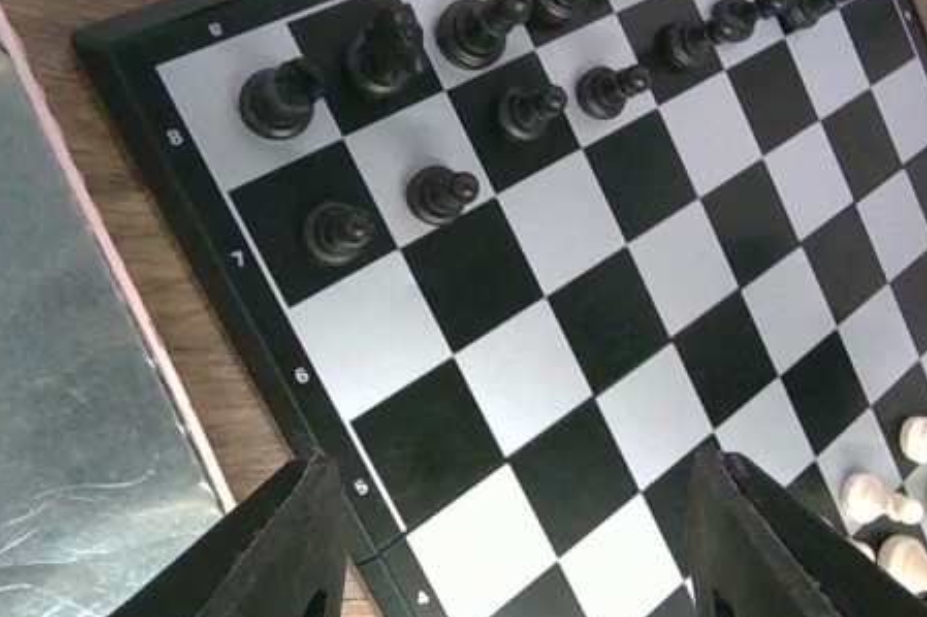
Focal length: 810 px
Question: Should the end effector go left or right so it's aligned with the board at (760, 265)?
A. right B. left
Answer: A

Question: From the tips of the fingers, how far forward along the approach axis is the board?
A. 6in B. 10in
Answer: A

